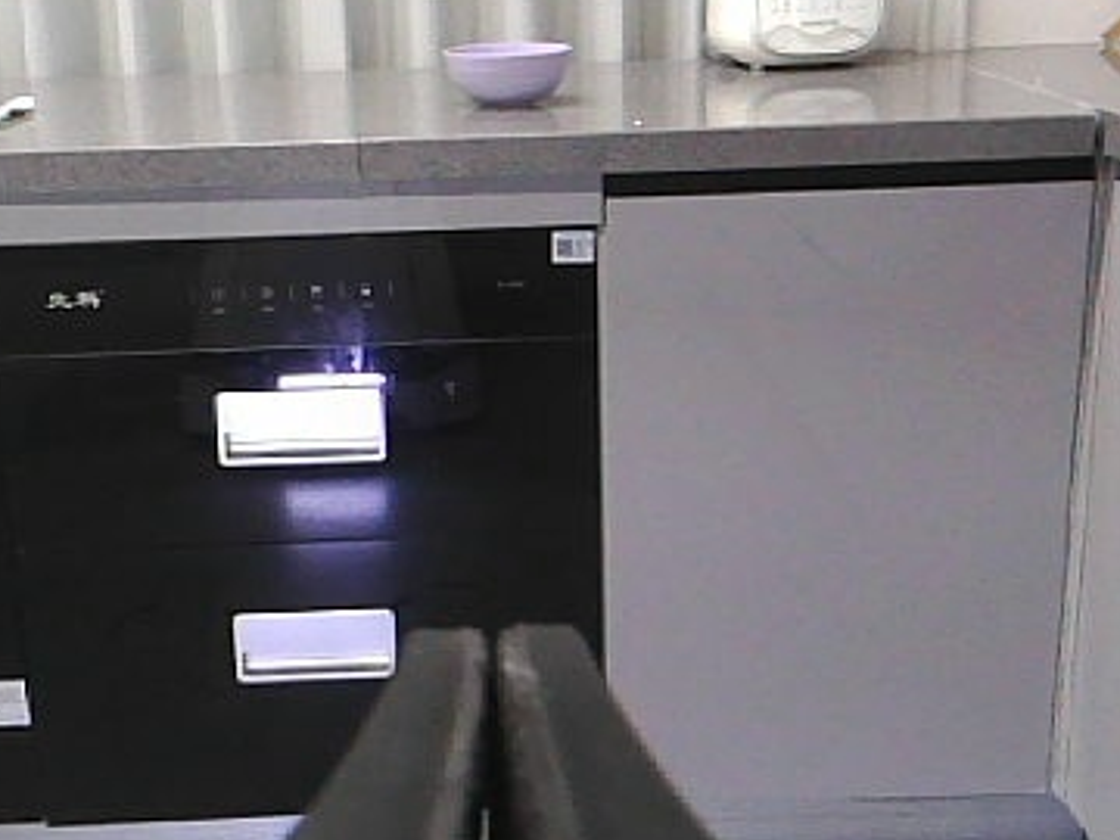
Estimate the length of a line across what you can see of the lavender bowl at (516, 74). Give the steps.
Real size ≈ 11.7 cm
Edge pixels: (449, 74), (564, 74)
Size in the image = 564 - 449 = 115 px
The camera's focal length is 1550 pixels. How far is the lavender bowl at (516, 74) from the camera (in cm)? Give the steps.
Distance from the camera = focal length × real size / size in the image = 1550 × 11.7 / 115 = 157.7 cm
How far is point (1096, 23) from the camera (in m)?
2.016
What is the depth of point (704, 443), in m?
1.522
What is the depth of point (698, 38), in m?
2.032
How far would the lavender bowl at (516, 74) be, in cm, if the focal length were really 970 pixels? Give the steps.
Distance from the camera = focal length × real size / size in the image = 970 × 11.7 / 115 = 98.7 cm
